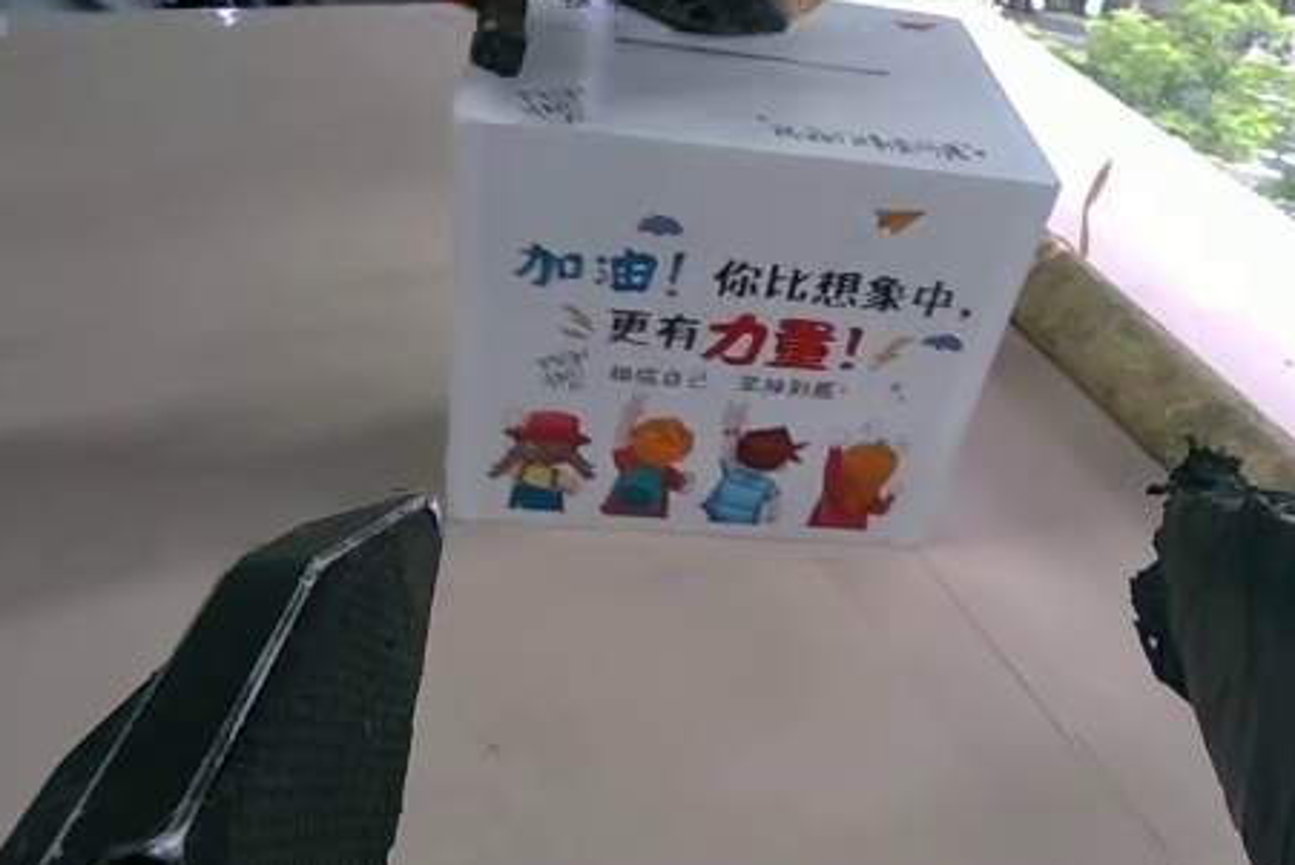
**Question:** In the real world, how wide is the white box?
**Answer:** around 16.7 centimetres

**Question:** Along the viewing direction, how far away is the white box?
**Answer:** around 33.0 centimetres

